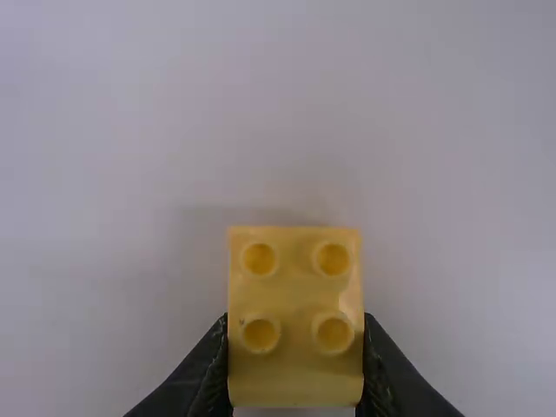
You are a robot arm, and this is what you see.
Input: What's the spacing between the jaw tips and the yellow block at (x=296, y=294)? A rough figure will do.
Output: 2 centimetres
